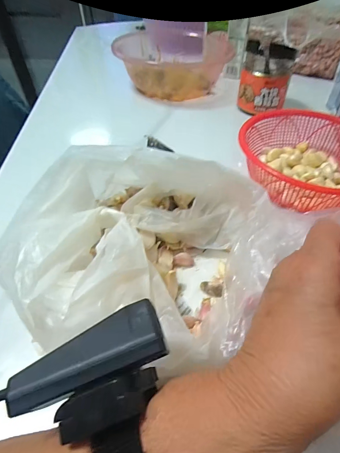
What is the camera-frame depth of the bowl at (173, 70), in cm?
58.0
